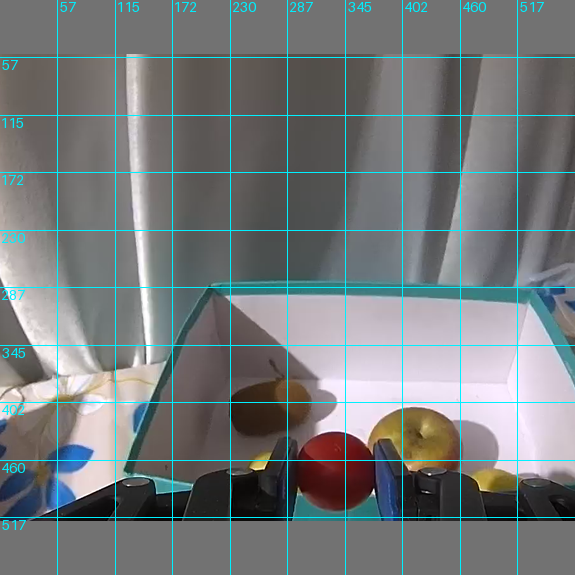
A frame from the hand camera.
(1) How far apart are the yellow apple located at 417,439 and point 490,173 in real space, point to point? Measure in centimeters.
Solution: 31.7 centimeters.
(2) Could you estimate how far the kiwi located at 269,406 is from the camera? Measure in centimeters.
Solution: 38.3 centimeters.
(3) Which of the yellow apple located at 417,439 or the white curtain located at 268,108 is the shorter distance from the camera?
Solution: The yellow apple.
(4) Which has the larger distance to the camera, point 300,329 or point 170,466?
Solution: Point 300,329.
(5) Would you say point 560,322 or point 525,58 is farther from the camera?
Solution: Point 560,322.
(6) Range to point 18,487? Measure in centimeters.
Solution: 35.4 centimeters.
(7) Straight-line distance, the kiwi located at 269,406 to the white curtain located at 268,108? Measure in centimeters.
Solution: 25.6 centimeters.
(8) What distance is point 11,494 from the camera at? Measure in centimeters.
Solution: 34.7 centimeters.
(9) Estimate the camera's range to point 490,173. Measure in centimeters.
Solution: 47.8 centimeters.
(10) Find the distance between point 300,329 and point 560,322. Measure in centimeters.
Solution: 32.2 centimeters.
